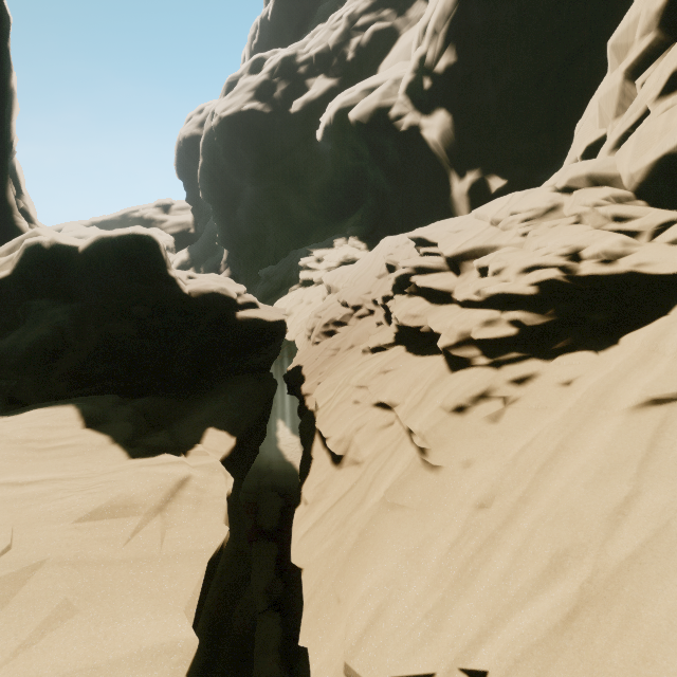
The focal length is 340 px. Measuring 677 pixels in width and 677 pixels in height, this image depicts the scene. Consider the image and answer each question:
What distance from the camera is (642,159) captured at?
799cm

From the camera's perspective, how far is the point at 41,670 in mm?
3373

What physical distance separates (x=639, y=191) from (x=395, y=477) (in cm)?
944

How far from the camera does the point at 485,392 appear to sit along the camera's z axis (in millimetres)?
7297

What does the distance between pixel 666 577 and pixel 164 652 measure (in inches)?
215

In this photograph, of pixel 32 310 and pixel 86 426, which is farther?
pixel 32 310

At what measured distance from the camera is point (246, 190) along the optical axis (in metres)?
51.1

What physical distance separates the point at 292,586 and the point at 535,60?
110 ft

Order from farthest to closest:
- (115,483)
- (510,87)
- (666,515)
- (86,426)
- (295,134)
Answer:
(295,134), (510,87), (86,426), (115,483), (666,515)

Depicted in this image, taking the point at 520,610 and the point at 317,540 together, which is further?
the point at 317,540

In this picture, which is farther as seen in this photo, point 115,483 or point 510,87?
point 510,87

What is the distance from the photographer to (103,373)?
32.5ft

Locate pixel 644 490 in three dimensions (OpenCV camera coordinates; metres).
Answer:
(4.00, 1.98, 4.42)

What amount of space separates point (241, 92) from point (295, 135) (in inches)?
548

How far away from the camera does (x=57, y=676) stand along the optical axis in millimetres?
3348

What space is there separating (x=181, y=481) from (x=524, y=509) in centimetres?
578

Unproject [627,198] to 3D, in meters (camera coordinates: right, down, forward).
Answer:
(7.43, -3.60, 8.69)

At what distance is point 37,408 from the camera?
26.3 feet

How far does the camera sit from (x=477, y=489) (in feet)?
18.6

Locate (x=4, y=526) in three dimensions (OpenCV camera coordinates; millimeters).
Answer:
(-4602, 2589, 4668)

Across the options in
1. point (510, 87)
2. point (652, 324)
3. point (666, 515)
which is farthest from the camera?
point (510, 87)

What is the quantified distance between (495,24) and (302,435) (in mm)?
28569

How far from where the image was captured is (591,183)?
30.8 feet
